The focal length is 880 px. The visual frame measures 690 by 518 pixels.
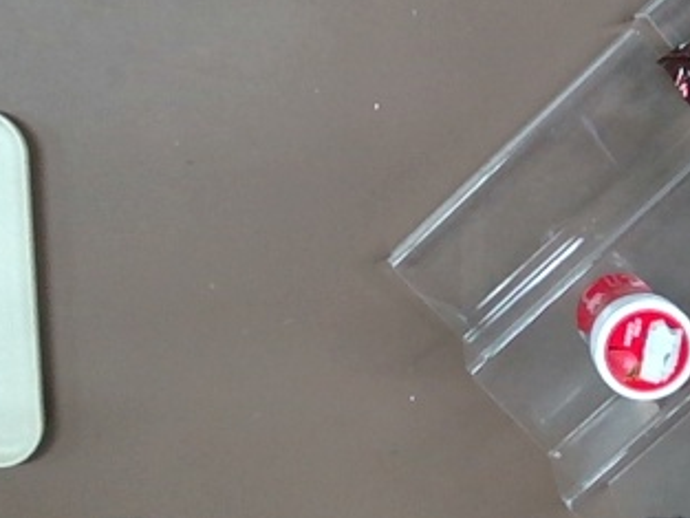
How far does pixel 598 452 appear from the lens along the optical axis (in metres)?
0.53

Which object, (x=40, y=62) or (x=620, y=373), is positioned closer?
(x=620, y=373)

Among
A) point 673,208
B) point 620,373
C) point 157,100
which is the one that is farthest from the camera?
point 157,100

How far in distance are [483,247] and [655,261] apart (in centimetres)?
11.8

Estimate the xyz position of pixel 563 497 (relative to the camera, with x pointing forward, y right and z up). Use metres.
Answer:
(0.565, 0.142, -0.156)

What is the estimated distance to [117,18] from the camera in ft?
2.00

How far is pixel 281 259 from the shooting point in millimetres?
623

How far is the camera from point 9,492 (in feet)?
2.26

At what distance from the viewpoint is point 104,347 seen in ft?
2.15

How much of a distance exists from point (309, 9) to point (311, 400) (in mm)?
273

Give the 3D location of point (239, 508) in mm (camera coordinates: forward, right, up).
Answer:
(664, -76, -182)

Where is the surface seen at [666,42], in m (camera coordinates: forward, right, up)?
(0.544, 0.209, 0.141)

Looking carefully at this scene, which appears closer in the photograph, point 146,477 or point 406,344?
point 406,344

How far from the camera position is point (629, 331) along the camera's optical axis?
39.1 cm

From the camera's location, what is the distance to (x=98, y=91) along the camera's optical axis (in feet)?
2.04

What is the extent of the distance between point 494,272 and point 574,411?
0.358 feet

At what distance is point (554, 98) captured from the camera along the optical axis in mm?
573

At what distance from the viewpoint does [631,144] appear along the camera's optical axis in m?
0.57

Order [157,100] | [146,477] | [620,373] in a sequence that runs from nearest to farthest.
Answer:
[620,373] → [157,100] → [146,477]

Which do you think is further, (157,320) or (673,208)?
(157,320)

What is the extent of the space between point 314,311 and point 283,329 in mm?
26

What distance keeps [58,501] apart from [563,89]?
472mm

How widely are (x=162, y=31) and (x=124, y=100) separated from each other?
0.177ft
